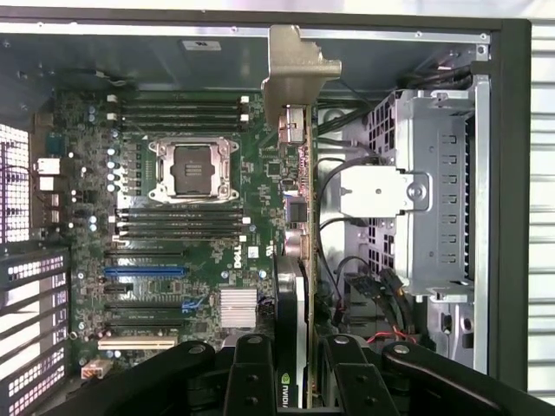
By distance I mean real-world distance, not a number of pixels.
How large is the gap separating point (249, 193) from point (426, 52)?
223 millimetres

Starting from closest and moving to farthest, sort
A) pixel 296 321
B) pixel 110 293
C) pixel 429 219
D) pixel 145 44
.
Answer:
1. pixel 296 321
2. pixel 145 44
3. pixel 429 219
4. pixel 110 293

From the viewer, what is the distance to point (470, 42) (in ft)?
0.837

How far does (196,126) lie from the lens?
0.391 m

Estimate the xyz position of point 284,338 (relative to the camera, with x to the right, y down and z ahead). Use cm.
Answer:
(0.3, 4.9, 13.1)

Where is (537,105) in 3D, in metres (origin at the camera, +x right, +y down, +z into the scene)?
(0.305, -0.125, 0.395)

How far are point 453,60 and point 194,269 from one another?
335mm

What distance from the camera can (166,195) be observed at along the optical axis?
1.279ft

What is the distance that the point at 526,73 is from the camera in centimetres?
25.5

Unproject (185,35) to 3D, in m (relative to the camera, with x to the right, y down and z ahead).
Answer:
(-0.067, -0.129, 0.246)

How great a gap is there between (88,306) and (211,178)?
204 mm

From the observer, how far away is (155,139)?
39.0 centimetres

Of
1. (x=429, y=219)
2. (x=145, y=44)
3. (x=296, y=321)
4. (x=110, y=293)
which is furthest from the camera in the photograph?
(x=110, y=293)

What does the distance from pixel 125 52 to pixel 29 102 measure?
0.120m

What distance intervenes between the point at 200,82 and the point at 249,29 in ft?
0.452

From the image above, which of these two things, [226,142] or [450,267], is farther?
[226,142]

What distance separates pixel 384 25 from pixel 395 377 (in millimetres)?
247

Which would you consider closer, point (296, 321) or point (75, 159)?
point (296, 321)

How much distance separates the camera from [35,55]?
29.1 cm

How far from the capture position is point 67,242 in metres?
0.389

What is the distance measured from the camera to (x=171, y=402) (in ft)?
0.292

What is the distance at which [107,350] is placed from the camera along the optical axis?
1.268 ft

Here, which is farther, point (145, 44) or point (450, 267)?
point (450, 267)
